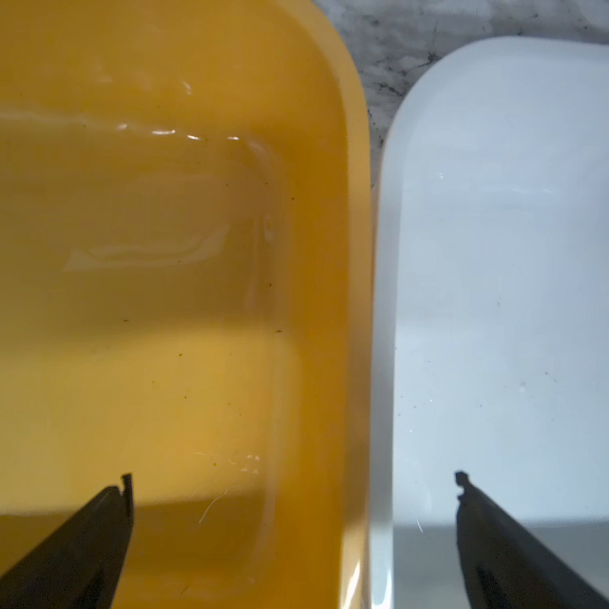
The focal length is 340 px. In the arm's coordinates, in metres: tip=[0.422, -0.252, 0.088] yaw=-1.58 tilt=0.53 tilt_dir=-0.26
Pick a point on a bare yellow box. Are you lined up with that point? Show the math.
Bare yellow box: pixel (51, 316)
Where the gripper would land: (261, 423)
Error right in the picture ≈ -0.098 m
Error up in the picture ≈ 0.050 m
Picture right, in the arm's axes = (cos(yaw), sin(yaw)) = (cos(-1.58), sin(-1.58)) = (-0.009, -1.000)
Picture up, in the arm's axes = (-sin(yaw), cos(yaw)) = (1.000, -0.009)
Move = error right × picture right + error up × picture up = -0.098 × (-0.009, -1.000) + 0.050 × (1.000, -0.009) = (0.051, 0.098) m
Goal = tip + move = (0.422, -0.252) + (0.051, 0.098) = (0.473, -0.154) m
Length of the move = √(0.051² + 0.098²) = 0.110 m
Lined up (within 0.02 m)? 0.110 ≥ 0.02, so no
